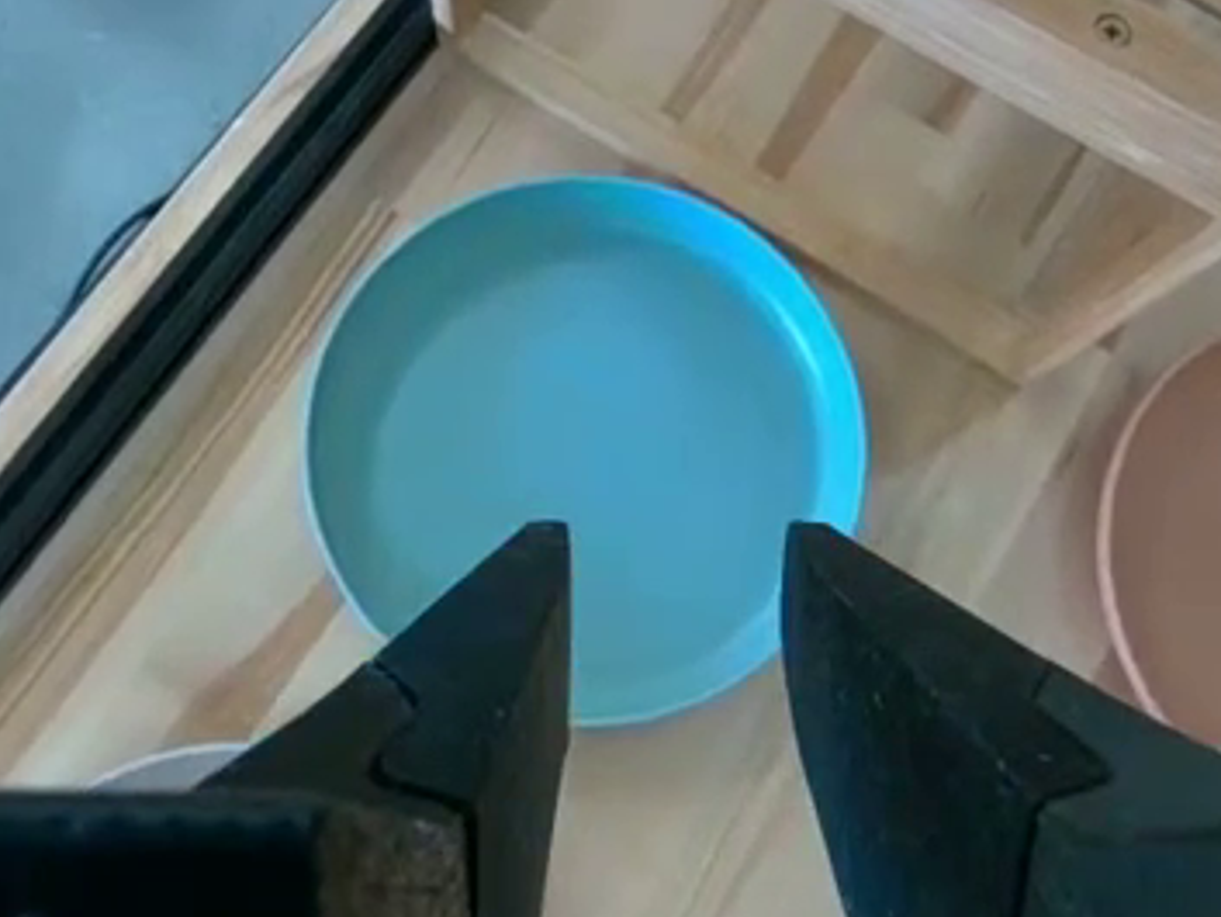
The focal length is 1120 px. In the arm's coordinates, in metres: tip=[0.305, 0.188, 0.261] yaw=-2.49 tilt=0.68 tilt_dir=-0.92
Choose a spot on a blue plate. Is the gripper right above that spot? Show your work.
Blue plate: pixel (586, 375)
Spot straight below the gripper: (628, 712)
Error right in the picture ≈ -0.013 m
Error up in the picture ≈ 0.115 m
Picture right, in the arm's axes = (cos(yaw), sin(yaw)) = (cos(-2.49), sin(-2.49)) = (-0.795, -0.606)
Picture up, in the arm's axes = (-sin(yaw), cos(yaw)) = (0.606, -0.795)
Move = error right × picture right + error up × picture up = -0.013 × (-0.795, -0.606) + 0.115 × (0.606, -0.795) = (0.080, -0.084) m
Target = tip + move = (0.305, 0.188) + (0.080, -0.084) = (0.385, 0.104) m
Length of the move = √(0.080² + (-0.084)²) = 0.116 m
Lined up (within 0.02 m)? 0.116 ≥ 0.02, so no
